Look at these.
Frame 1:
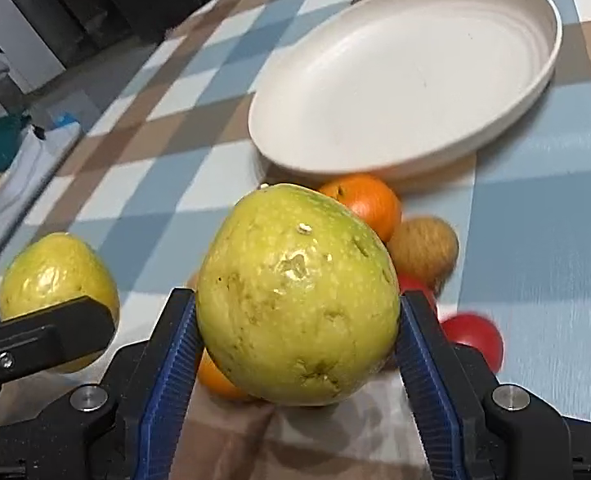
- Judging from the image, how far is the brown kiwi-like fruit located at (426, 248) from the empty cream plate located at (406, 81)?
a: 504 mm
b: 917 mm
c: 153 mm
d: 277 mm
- c: 153 mm
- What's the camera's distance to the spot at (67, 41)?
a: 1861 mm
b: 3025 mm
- b: 3025 mm
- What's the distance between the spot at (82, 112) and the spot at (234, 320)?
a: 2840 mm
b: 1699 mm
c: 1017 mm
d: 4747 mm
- a: 2840 mm
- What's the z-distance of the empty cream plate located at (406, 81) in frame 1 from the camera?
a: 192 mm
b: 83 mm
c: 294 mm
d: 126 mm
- c: 294 mm
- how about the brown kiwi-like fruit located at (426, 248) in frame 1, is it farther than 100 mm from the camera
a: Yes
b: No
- a: Yes
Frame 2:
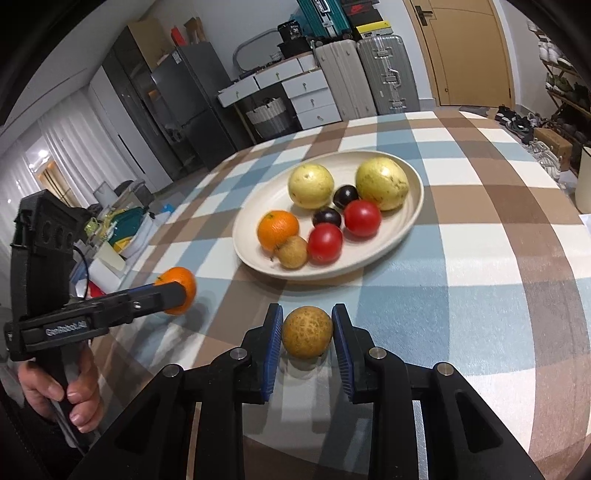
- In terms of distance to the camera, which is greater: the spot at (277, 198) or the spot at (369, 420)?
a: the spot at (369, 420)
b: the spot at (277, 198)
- b: the spot at (277, 198)
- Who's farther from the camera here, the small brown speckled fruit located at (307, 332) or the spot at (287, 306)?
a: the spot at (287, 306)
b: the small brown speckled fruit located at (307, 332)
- a: the spot at (287, 306)
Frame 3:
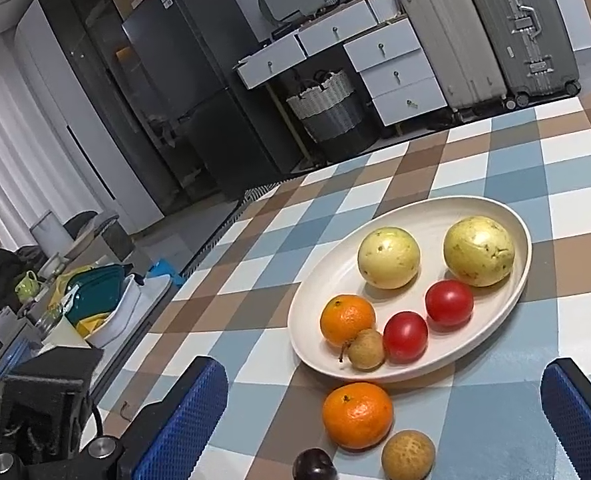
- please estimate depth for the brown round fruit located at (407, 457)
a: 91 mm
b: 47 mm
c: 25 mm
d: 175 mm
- d: 175 mm
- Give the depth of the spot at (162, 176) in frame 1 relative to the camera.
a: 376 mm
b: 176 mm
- a: 376 mm
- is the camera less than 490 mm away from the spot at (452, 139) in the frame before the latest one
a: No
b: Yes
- b: Yes
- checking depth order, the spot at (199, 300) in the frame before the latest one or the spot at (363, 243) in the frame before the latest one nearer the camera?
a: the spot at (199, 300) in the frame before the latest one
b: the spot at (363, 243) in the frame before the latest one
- b: the spot at (363, 243) in the frame before the latest one
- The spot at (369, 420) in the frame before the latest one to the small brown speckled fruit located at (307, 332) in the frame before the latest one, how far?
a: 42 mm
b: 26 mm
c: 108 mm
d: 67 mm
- d: 67 mm
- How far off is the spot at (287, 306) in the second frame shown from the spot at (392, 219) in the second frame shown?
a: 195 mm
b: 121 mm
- b: 121 mm
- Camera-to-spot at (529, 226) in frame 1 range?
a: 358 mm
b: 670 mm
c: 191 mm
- c: 191 mm
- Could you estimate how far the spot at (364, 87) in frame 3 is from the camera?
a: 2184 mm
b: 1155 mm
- a: 2184 mm
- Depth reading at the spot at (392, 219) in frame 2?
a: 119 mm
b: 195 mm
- b: 195 mm
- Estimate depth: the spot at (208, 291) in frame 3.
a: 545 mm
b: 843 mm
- a: 545 mm
